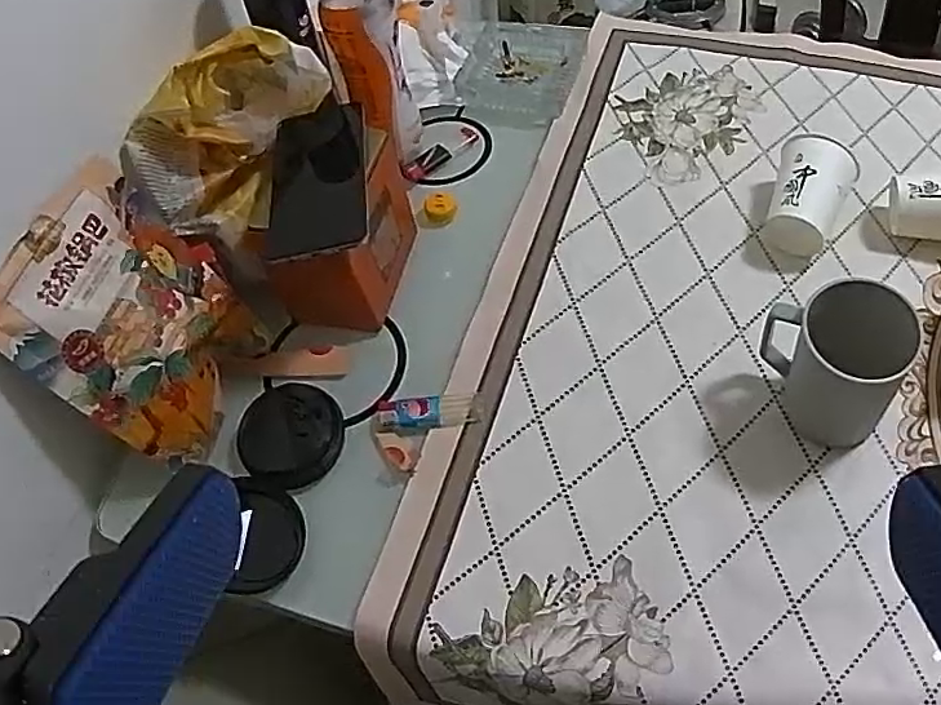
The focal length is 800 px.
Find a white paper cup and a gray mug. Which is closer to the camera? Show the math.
White paper cup: pixel (815, 174), depth ~ 65.2 cm
Gray mug: pixel (859, 332), depth ~ 53.5 cm
Depths: 53.5 < 65.2
Closer: gray mug
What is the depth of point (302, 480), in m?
0.556
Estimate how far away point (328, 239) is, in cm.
54.6
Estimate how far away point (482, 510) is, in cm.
53.9
